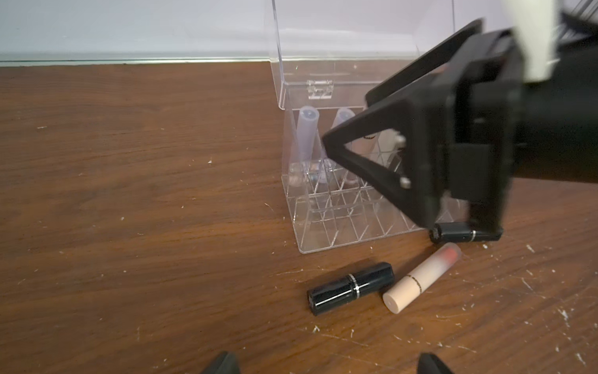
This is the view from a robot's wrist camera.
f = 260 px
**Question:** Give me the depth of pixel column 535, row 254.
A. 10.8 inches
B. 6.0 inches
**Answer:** A

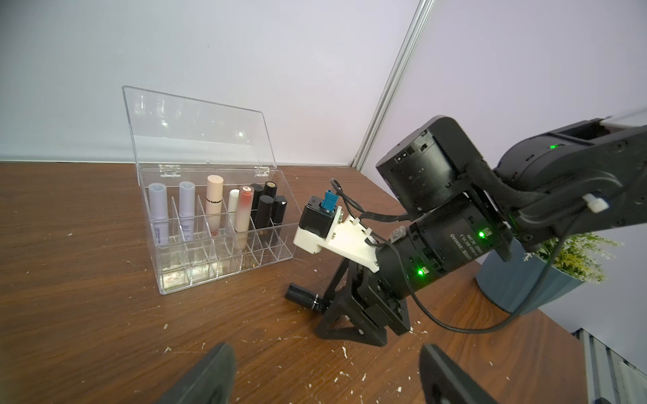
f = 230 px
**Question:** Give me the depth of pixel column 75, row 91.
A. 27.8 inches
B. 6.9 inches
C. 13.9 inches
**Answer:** C

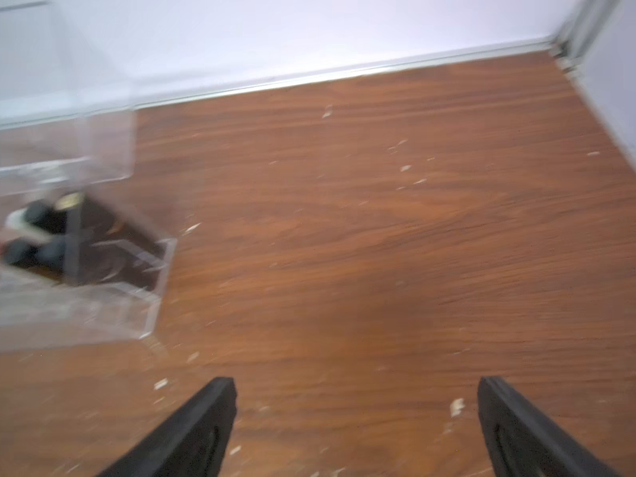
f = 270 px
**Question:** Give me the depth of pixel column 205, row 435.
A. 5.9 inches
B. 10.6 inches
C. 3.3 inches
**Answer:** C

